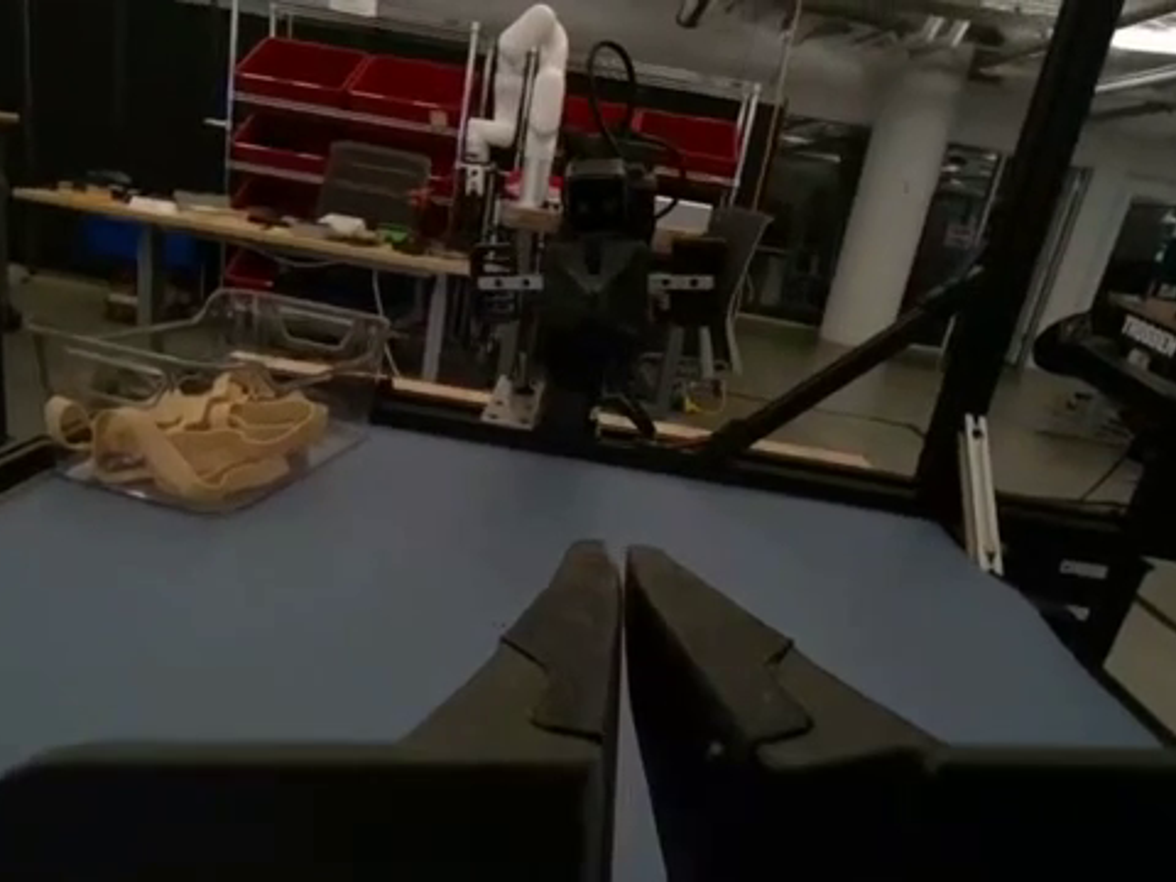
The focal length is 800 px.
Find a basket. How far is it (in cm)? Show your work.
Position in the image: (209, 405)
Edges: (50, 434), (377, 370)
Size in the image = √((377 - 50)² + (434 - 370)²) = 333 px
Physical size ≈ 27.1 cm
Depth = focal length × physical size / size in the image = 800 × 27.1 / 333 = 65.1 cm
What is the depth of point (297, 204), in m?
3.425
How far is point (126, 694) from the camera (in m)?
0.356
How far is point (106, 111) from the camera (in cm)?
368.1
